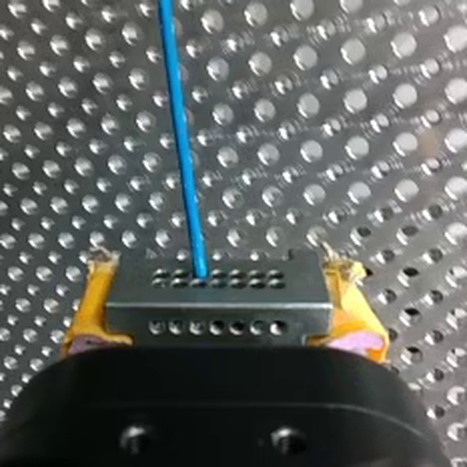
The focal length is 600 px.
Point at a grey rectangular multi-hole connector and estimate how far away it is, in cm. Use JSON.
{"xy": [261, 299], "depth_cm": 11.0}
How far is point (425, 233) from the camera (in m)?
0.267
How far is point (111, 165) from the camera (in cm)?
31.2
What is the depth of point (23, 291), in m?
0.361
